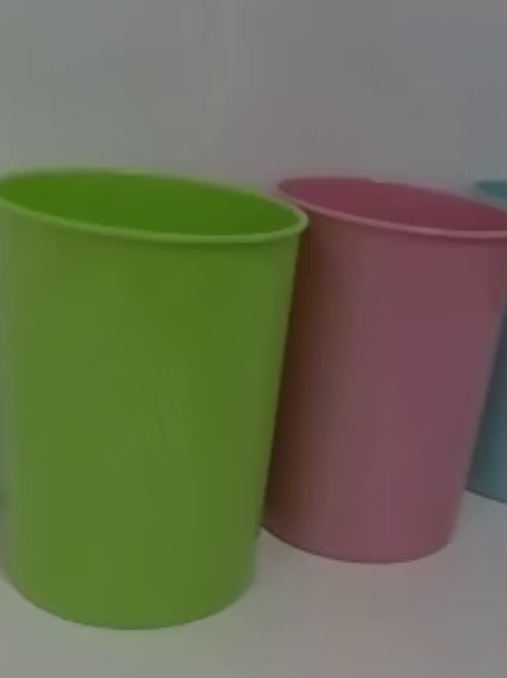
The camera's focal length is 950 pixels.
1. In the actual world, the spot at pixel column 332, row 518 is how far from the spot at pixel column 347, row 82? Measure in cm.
28.5 centimetres
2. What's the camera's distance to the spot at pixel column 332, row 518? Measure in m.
0.577 metres
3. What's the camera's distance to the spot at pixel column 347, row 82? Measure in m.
0.644 metres
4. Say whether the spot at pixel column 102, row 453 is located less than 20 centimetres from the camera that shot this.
no
